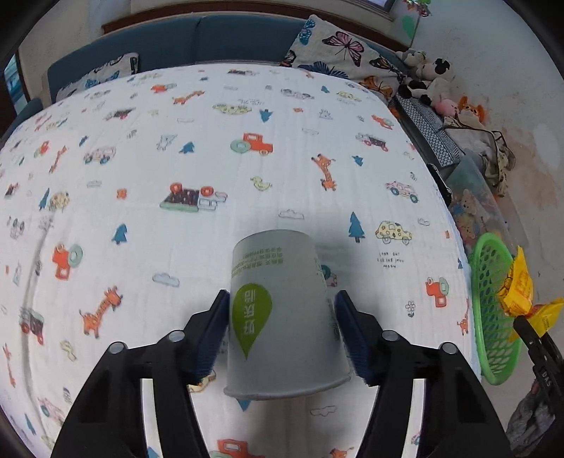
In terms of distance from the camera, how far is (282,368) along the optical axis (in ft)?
0.255

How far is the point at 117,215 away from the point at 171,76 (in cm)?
29.5

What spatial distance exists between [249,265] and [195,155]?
0.477 ft

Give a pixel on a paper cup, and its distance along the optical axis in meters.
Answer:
(282,317), 0.092 meters

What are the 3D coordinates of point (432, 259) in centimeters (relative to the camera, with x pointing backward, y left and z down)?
(-20.0, -17.0, 2.2)

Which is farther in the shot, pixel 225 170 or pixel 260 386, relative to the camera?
pixel 225 170

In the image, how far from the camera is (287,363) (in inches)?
3.12

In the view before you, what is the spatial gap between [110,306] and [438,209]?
14.83 inches

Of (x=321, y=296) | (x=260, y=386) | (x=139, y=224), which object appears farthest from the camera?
(x=139, y=224)

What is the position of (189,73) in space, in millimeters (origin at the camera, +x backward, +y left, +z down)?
(-274, 163, -295)

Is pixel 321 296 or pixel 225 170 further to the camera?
pixel 225 170

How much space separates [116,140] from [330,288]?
288 mm

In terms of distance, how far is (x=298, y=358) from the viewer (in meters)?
0.081

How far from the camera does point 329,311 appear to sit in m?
0.104

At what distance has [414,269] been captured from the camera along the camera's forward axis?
189 millimetres

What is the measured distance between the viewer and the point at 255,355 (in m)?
0.084

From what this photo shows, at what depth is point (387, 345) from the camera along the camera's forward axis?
0.068 metres

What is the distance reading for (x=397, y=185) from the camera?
0.237 meters
